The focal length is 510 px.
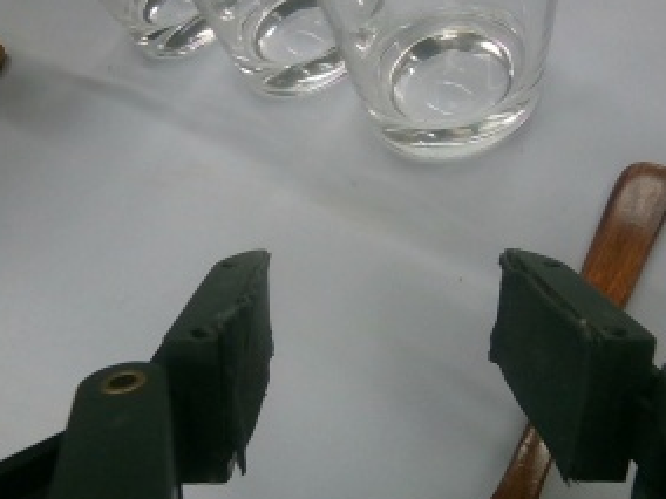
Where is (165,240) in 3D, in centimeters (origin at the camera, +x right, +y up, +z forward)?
(-6.5, 0.4, 19.7)

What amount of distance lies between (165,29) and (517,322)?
8.94 inches

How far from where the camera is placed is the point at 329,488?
5.48 inches

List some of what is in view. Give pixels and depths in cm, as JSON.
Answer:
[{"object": "wooden spoon", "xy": [610, 263], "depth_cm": 14.1}]

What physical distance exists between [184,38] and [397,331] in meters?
0.182

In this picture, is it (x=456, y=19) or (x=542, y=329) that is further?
(x=456, y=19)

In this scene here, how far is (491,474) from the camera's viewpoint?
130 mm

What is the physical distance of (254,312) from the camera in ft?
0.281

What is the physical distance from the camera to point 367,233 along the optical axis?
0.568 ft

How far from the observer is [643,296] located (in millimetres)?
139

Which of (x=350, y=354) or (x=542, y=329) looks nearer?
(x=542, y=329)

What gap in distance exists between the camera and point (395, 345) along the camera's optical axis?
0.152m

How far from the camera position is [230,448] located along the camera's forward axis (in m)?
0.073

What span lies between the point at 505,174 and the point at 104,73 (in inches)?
8.14

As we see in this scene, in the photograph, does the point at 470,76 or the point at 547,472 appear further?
the point at 470,76

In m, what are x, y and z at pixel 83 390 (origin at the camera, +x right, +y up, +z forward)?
(-0.032, -0.018, 0.066)

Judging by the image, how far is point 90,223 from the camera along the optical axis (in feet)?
0.700
